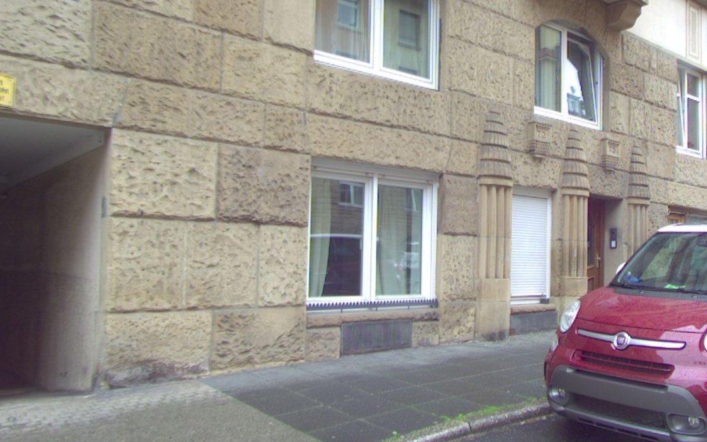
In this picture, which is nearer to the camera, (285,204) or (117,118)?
(117,118)

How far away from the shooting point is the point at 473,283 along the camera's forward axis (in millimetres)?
8669

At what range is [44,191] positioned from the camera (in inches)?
329

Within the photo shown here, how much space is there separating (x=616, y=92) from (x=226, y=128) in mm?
7191

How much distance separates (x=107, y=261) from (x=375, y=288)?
10.3ft

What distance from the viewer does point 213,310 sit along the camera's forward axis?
6632 mm

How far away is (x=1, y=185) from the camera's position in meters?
10.9

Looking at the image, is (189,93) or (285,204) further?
(285,204)

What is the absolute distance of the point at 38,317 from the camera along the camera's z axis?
8329mm

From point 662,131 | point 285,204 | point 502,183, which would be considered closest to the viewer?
point 285,204

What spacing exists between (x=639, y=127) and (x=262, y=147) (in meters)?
7.47

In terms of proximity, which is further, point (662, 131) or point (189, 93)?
point (662, 131)

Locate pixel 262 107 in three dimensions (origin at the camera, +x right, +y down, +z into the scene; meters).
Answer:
(-0.93, -1.15, 6.97)

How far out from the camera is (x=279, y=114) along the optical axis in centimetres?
705

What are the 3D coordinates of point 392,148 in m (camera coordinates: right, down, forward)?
(0.48, -0.85, 7.93)

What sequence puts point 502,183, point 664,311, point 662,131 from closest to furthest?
point 664,311
point 502,183
point 662,131

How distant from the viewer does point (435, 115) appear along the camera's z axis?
8.35 m

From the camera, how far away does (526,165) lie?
940cm

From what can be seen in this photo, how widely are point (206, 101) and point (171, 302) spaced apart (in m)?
1.92

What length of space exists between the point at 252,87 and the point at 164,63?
889 millimetres

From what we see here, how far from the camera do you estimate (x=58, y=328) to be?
24.4 ft

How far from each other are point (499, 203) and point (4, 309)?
751 centimetres

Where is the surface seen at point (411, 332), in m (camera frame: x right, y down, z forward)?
(0.74, 1.34, 8.11)
